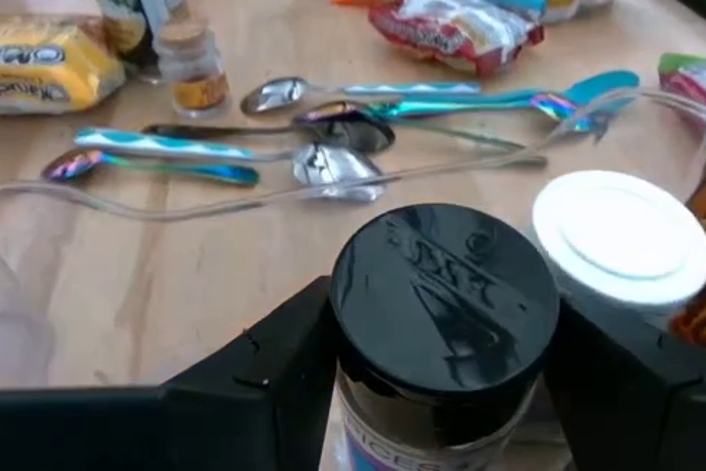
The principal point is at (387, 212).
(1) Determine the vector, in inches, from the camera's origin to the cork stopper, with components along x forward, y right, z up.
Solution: (11.9, -5.3, 4.6)
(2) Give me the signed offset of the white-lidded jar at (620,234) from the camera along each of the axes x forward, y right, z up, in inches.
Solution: (4.7, 2.3, -0.2)
